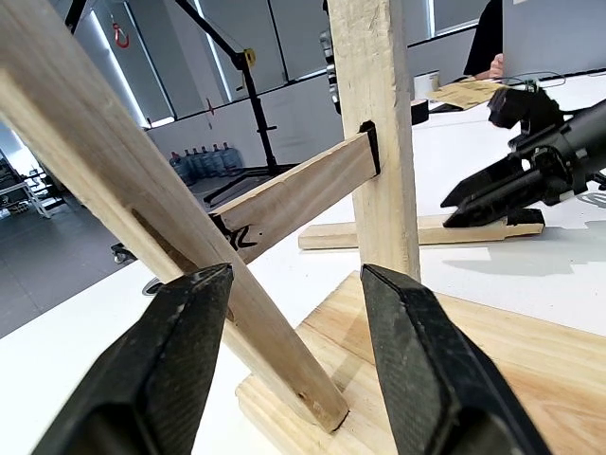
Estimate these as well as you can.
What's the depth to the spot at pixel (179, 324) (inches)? 2.5 in
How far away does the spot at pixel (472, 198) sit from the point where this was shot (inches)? 10.5 in
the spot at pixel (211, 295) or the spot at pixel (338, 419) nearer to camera the spot at pixel (211, 295)
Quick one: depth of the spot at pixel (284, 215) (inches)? 5.2 in
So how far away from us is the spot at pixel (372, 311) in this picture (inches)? 3.6 in
